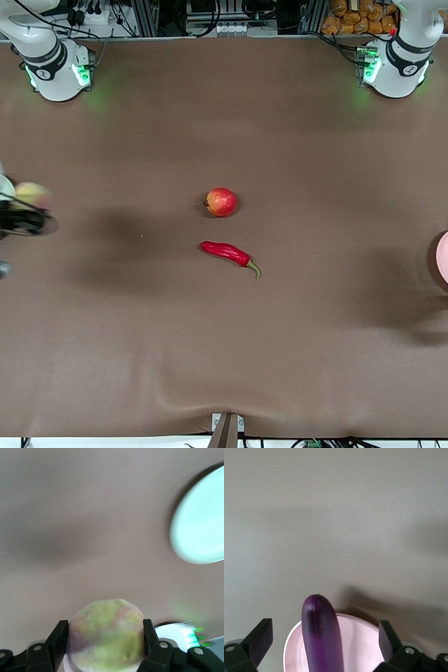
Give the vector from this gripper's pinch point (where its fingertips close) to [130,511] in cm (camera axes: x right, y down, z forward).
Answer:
(4.3, -15.5, 19.4)

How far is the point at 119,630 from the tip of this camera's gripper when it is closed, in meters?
0.037

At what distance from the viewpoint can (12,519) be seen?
0.340 meters

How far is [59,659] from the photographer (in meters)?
0.128

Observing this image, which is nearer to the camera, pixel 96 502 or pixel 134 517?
pixel 96 502

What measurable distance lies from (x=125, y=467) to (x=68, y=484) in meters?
0.102

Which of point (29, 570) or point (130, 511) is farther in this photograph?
point (29, 570)

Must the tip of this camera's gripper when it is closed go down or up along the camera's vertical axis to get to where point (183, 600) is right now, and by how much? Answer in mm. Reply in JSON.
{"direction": "down", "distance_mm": 68}

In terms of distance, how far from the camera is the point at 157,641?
0.114 m

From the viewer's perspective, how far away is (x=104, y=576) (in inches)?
17.98

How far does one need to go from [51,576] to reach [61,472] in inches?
9.29

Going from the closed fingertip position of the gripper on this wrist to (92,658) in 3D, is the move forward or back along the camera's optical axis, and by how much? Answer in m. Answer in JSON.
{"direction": "back", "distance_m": 0.039}

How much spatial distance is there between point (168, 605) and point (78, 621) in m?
0.477

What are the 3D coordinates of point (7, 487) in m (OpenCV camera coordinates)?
(-0.175, -0.122, 0.306)

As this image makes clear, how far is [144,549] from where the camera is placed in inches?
16.42

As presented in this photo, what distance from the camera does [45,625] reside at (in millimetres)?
552

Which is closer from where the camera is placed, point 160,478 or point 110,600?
point 110,600

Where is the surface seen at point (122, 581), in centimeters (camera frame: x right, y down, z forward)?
(2.9, 5.6, 47.4)

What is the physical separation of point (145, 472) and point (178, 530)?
0.463 ft

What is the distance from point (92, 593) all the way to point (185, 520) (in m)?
0.295

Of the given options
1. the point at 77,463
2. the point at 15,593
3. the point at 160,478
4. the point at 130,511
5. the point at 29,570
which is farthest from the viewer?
the point at 15,593

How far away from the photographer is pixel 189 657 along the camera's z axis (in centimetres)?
10.0

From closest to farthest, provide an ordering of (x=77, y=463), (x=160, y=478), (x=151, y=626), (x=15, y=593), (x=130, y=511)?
(x=151, y=626)
(x=77, y=463)
(x=160, y=478)
(x=130, y=511)
(x=15, y=593)

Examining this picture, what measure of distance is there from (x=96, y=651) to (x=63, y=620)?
0.042 metres

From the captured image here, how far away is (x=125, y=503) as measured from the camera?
34.5 centimetres

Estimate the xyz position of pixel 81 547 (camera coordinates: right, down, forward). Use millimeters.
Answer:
(-65, -26, 397)

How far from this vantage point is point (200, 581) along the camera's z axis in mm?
511
